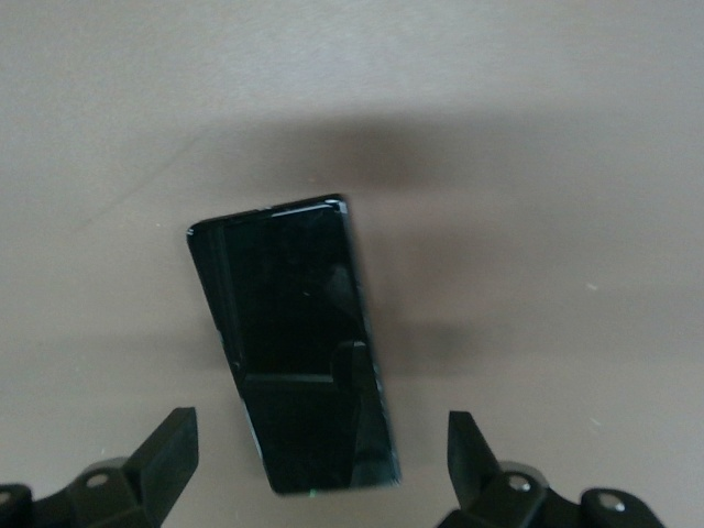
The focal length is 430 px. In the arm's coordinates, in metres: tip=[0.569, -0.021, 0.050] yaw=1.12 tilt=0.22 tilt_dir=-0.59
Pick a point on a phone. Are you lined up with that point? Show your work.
Phone: at (292, 342)
Spot straight below the gripper: (334, 360)
Offset right in the picture ≈ -0.020 m
Offset up in the picture ≈ 0.009 m
Picture right, in the arm's axes = (cos(yaw), sin(yaw)) = (cos(1.12), sin(1.12)) = (0.436, 0.900)
Picture up, in the arm's axes = (-sin(yaw), cos(yaw)) = (-0.900, 0.436)
Move = offset right * picture right + offset up * picture up = -0.020 * (0.436, 0.900) + 0.009 * (-0.900, 0.436) = (-0.017, -0.014) m
Target = tip + move = (0.569, -0.021) + (-0.017, -0.014) = (0.552, -0.035) m
Length of the move = sqrt((-0.017)^2 + (-0.014)^2) = 0.022 m
Lined up (within 0.02 m)? 0.022 >= 0.02, so no
